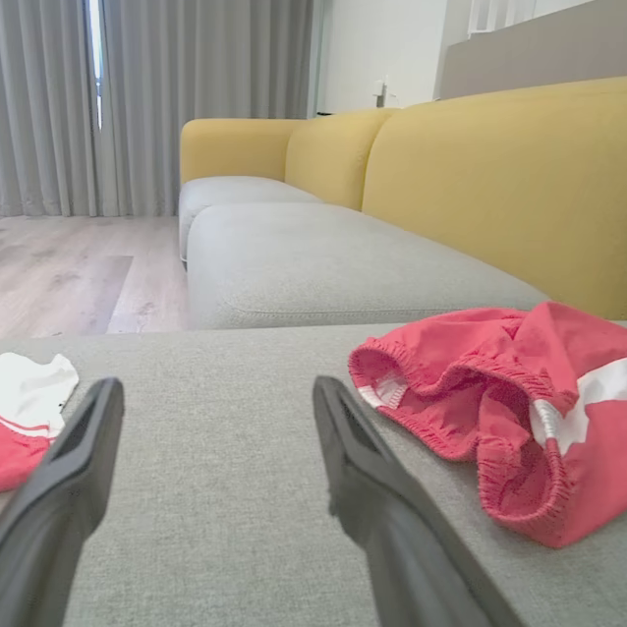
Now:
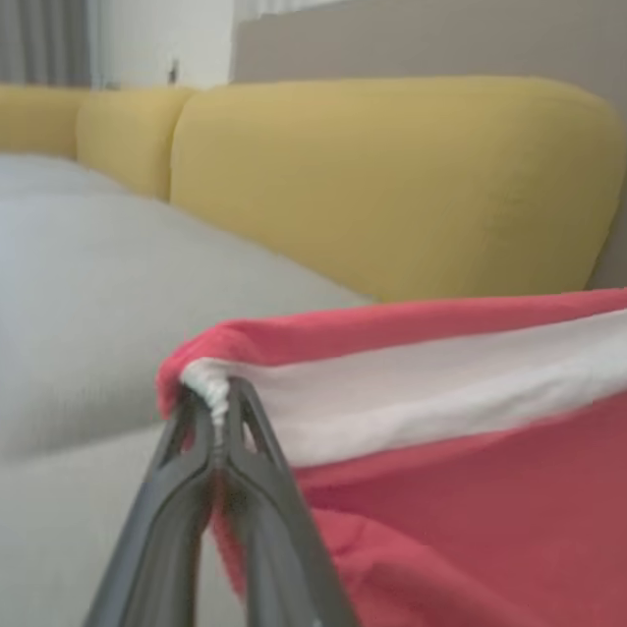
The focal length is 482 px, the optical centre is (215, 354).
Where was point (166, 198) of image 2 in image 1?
[358, 207]
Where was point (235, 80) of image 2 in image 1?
[437, 99]
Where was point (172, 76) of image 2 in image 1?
[379, 100]
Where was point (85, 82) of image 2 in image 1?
[301, 115]
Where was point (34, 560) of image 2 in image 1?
[212, 345]
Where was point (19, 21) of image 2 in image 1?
[249, 65]
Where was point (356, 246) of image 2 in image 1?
[524, 236]
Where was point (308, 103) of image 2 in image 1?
[493, 110]
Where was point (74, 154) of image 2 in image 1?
[282, 175]
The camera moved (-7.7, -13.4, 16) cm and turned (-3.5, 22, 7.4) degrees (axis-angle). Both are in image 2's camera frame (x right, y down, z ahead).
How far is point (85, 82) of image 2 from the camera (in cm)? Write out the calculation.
In image 1: (301, 115)
Lens distortion: small
Without the rotation = (301, 115) rotated by (3.5, -22, -7.4) degrees = (78, 75)
Disparity in x = 78 - 85 = -7 px, too small to triangulate
Depth by eye ≈ 319.3 cm
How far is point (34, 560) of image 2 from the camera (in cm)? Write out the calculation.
In image 1: (212, 345)
Lens distortion: small
Without the rotation = (212, 345) rotated by (3.5, -22, -7.4) degrees = (14, 327)
Disparity in y = 327 - 560 = -233 px
Pixels from centre = 327 - 354 = -27 px
Depth = (focal length * move down - pixels from centre * move ahead) / disparity = (482 * (-13.4) - (-27) * 16) / (-233) = (-6458.8 - (-432)) / (-233) = -6026.8 / (-233) = 25.9 cm
